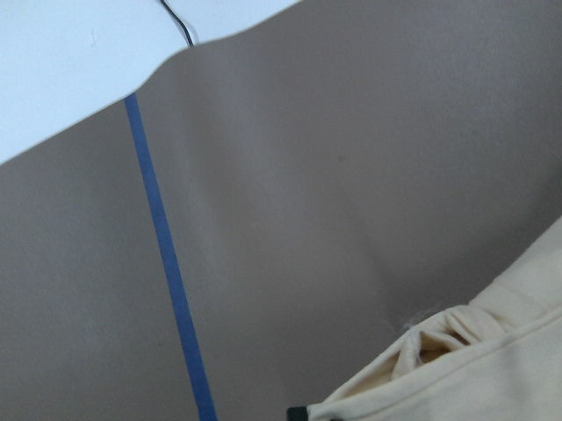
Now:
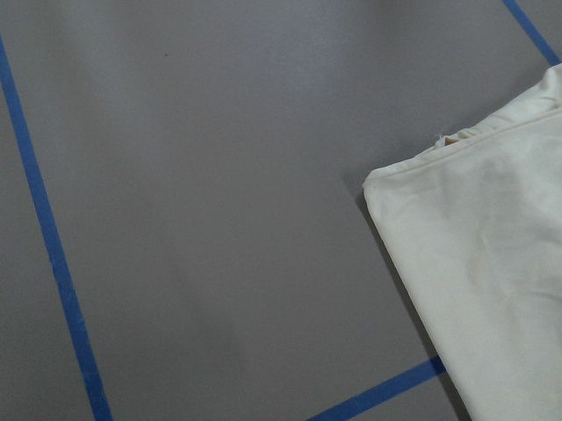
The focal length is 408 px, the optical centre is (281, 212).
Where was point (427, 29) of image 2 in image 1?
out of view
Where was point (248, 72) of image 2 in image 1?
[466, 197]
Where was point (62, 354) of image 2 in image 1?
out of view
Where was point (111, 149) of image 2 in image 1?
[281, 315]
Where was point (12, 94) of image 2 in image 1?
[167, 235]
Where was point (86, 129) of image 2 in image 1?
[250, 284]
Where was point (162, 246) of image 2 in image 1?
out of view
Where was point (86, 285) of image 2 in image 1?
out of view
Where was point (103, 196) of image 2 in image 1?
[275, 383]
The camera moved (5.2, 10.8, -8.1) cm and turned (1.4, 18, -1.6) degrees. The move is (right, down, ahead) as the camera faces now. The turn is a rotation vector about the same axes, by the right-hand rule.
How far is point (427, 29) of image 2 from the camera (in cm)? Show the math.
Same point in image 1: out of view, so can't triangulate
Depth: about 32.9 cm
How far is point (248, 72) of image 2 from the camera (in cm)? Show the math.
Same point in image 1: (466, 197)
Lens distortion: small
Corrected for the turn = (466, 197) rotated by (-1.4, -18, 1.6) degrees = (327, 211)
Parallax in y = 211 - 72 = 139 px
Pixels from centre = 211 - 212 = -1 px
Depth = (focal length * move down - pixels from centre * move ahead) / parallax = (408 * 10.8 - (-1) * (-8.1)) / 139 = (4406.4 - 8.1) / 139 = 4398.3 / 139 = 31.6 cm
